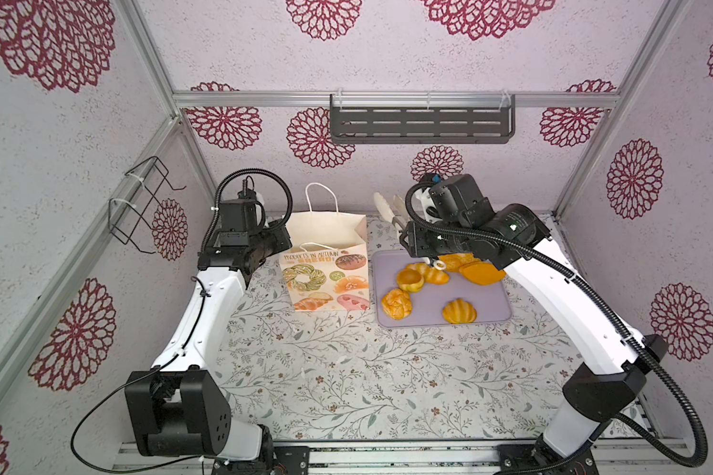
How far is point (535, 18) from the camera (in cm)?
81.8
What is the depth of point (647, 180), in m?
0.894
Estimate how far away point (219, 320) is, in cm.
50.3
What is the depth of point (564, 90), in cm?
95.3
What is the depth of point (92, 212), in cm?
70.3
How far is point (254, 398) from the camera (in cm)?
84.6
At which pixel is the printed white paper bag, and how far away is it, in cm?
(324, 268), 86.5 cm
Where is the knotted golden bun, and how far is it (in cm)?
(397, 304), 96.7 cm
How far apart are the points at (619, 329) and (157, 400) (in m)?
0.589
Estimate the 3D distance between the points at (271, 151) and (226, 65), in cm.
26.2
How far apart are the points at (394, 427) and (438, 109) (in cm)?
80.6
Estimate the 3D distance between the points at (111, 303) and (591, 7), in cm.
124.4
